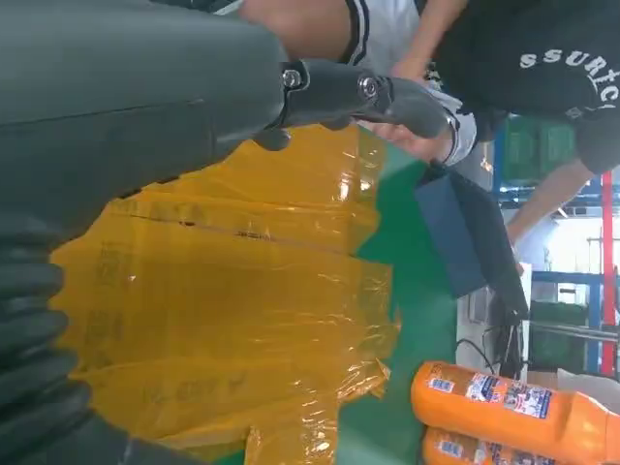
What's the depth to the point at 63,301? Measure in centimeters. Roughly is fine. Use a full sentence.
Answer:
The distance between the lens and the point at 63,301 is 25 cm.
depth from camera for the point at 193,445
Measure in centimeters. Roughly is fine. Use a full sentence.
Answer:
From the viewpoint of this photo, the point at 193,445 is 31 cm away.
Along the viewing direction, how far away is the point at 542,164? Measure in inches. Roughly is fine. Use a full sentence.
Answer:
From the viewpoint of this photo, the point at 542,164 is 79 in away.
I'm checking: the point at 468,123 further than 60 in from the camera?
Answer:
Nope.
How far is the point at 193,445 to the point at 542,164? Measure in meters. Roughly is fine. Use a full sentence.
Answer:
Between the point at 193,445 and the point at 542,164, the distance is 2.18 m.
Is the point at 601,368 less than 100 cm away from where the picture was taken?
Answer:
Nope.
